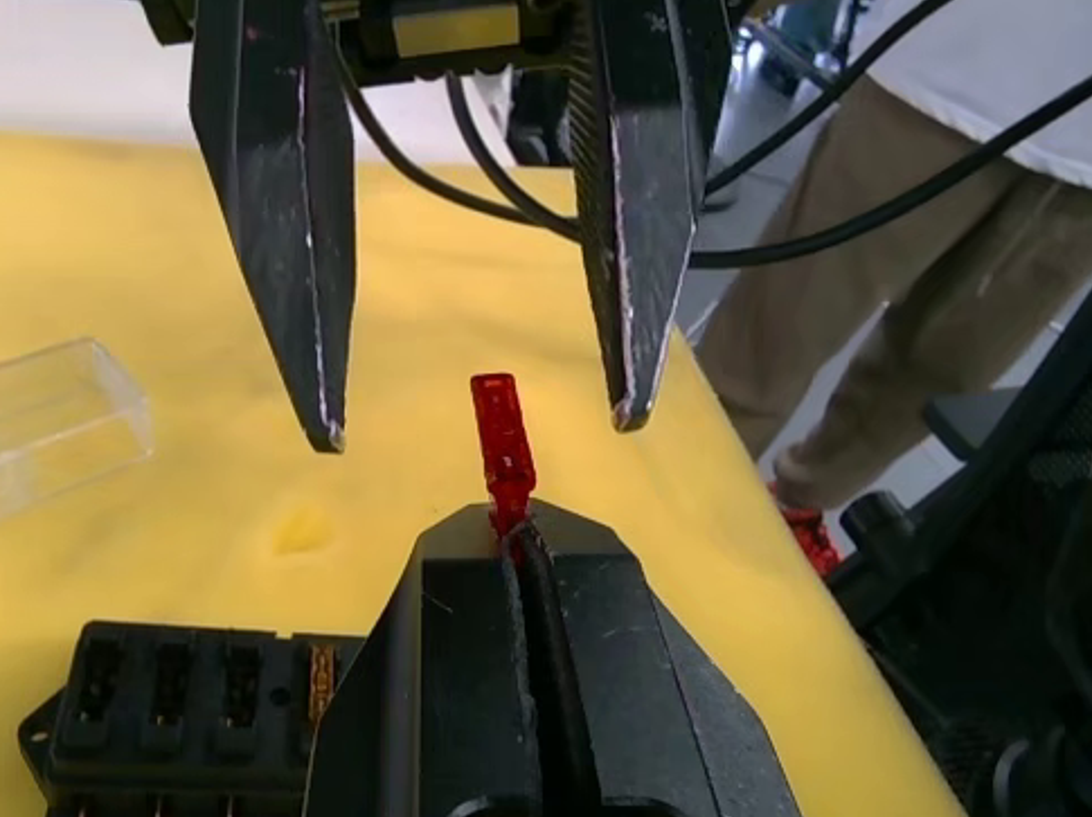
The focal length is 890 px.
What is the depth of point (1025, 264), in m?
0.910
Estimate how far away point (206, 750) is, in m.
0.171
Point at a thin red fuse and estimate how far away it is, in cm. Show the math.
Pixel: (503, 446)
Endpoints: (493, 374), (517, 523)
Size in the image = √((517 - 493)² + (523 - 374)²) = 151 px
Real size ≈ 1.4 cm
Distance from the camera = focal length × real size / size in the image = 890 × 1.4 / 151 = 8.3 cm
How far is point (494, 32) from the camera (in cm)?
12.3
